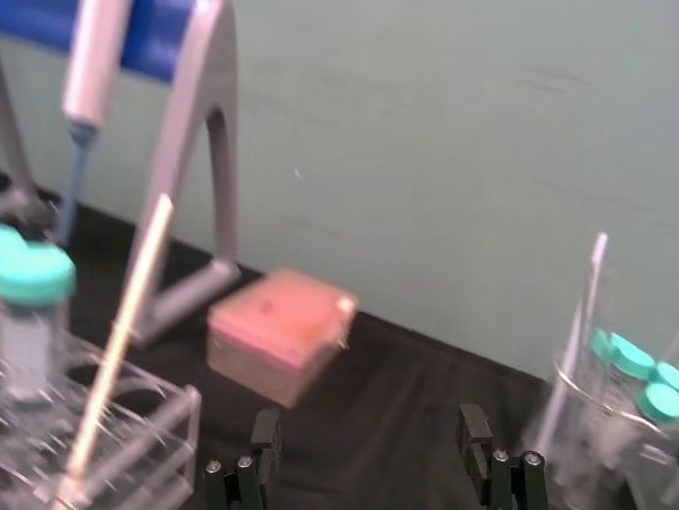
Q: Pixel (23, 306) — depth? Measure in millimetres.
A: 219 mm
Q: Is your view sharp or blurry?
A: Somewhat blurry
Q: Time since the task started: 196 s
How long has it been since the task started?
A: 196 seconds
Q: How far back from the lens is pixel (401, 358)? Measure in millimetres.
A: 438 mm
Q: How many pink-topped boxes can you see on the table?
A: Just one
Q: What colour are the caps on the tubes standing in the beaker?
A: The caps are turquoise.
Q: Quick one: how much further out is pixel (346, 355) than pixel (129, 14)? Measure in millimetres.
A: 78 mm
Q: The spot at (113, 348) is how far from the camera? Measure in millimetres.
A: 205 mm
